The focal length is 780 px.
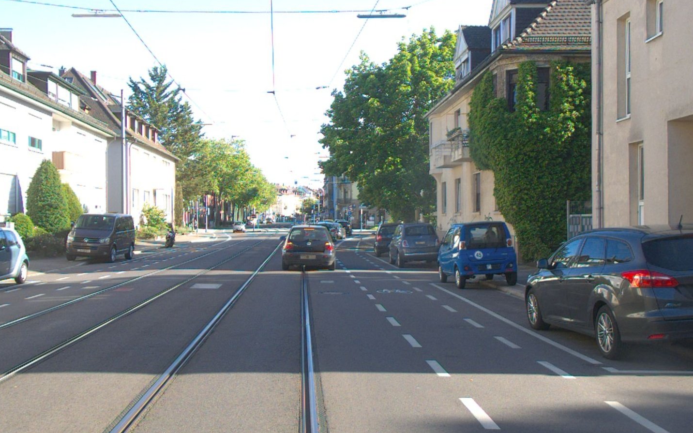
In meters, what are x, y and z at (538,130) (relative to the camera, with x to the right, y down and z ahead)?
(6.33, -2.70, 26.03)

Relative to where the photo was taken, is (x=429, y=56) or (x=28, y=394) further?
(x=429, y=56)

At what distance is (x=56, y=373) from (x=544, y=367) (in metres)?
5.13

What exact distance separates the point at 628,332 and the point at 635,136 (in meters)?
8.94

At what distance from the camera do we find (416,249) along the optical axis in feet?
89.6

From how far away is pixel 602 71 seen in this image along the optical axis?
60.8 feet

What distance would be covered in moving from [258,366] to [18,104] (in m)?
31.7

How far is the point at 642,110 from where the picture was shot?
16.5m

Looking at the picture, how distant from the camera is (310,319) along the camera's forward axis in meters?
12.4

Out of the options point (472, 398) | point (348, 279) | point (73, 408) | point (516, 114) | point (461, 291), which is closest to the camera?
point (73, 408)

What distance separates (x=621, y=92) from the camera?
1773cm

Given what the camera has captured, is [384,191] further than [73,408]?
Yes

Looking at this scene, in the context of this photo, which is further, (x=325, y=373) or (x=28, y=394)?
(x=325, y=373)

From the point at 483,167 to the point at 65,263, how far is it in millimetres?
16895

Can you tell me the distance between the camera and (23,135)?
3657 centimetres

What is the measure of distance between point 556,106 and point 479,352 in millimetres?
18221

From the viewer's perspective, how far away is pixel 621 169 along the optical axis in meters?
17.5

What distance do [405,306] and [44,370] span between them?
25.7ft

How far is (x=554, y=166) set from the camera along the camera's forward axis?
86.9 ft

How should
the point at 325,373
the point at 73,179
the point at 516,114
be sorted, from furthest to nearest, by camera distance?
the point at 73,179 > the point at 516,114 > the point at 325,373

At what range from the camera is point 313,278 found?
68.8 ft

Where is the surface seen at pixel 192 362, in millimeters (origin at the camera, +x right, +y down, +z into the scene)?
(-1721, 1560, 8689)

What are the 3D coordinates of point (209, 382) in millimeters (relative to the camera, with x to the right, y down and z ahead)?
(-1327, 1532, 7515)
